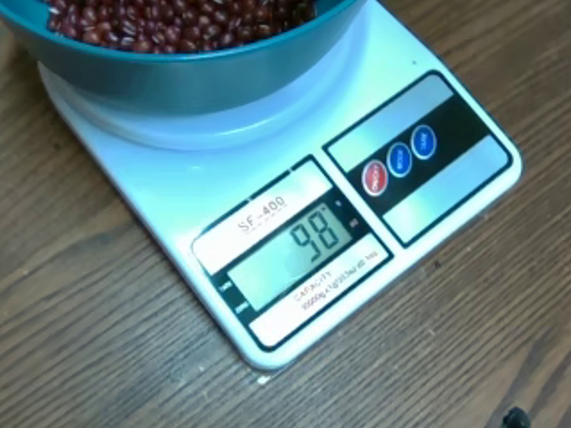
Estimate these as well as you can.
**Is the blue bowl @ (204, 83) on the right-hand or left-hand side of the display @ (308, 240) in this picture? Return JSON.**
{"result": "left"}

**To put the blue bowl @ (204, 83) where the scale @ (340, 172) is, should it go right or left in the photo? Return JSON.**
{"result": "right"}

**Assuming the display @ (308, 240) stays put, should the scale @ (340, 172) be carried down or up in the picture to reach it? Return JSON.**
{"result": "down"}

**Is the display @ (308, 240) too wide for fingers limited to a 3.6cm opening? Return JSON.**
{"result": false}

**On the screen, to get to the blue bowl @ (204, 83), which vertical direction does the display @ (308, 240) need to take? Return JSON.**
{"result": "up"}

